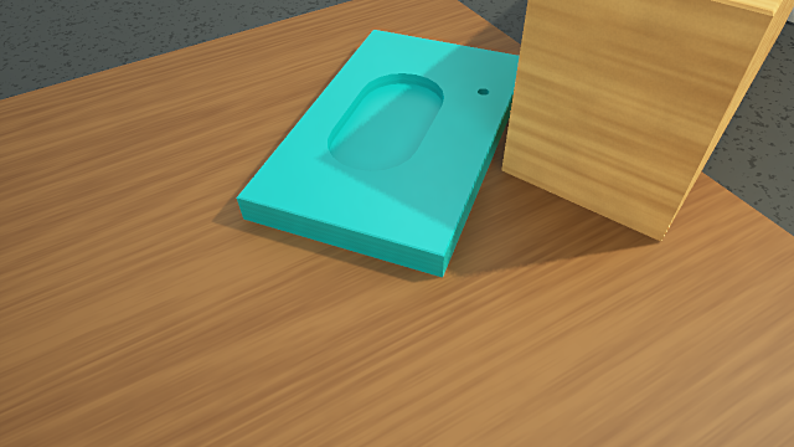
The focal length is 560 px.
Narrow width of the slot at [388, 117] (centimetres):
3.8 centimeters
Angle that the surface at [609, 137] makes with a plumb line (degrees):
0°
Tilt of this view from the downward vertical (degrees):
43°
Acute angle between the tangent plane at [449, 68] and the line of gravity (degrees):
90°
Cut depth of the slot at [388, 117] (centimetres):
0.6 centimeters
